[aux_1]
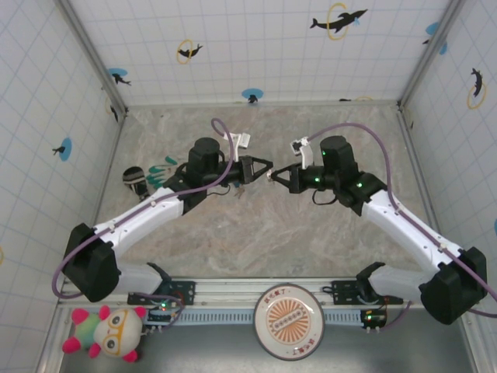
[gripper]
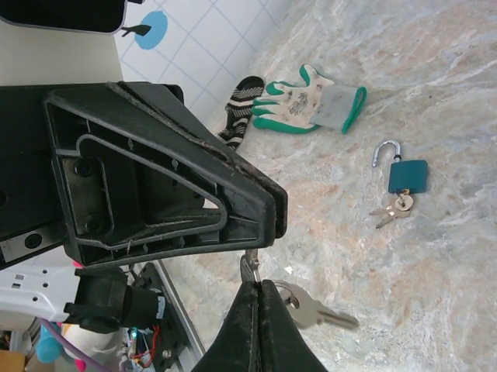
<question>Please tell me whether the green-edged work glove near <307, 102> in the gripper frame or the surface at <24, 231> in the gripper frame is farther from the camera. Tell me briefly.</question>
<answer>I'd go with the green-edged work glove near <307, 102> in the gripper frame.</answer>
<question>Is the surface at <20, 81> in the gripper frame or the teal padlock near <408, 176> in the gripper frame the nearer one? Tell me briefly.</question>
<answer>I'd say the surface at <20, 81> in the gripper frame.</answer>
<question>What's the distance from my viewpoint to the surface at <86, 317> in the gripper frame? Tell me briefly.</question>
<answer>Estimated at 38.8cm.</answer>
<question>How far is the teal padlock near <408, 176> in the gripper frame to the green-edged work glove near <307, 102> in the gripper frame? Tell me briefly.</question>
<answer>approx 21.5cm</answer>
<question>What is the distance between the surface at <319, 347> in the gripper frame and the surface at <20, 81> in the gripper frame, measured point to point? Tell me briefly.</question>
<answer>Best guess: 33.7cm.</answer>
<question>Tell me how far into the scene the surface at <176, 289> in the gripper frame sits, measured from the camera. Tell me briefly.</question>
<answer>Close to 51.0cm.</answer>
